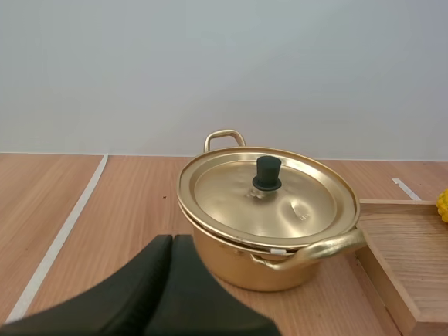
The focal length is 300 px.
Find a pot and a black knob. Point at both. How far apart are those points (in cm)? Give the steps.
Pot: pixel (270, 212), depth ≈ 25.5 cm
Black knob: pixel (266, 181), depth ≈ 27.7 cm
Gap across the image ≈ 2.6 cm
Depth gap = 27.7 - 25.5 = 2.2 cm
Distance = √(gap across the image² + depth gap²) = √(2.6² + 2.2²) = 3.4 cm
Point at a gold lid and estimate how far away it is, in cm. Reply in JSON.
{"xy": [313, 208], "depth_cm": 26.6}
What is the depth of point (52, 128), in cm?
47.3
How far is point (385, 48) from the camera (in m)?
0.413
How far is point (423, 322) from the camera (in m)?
0.225
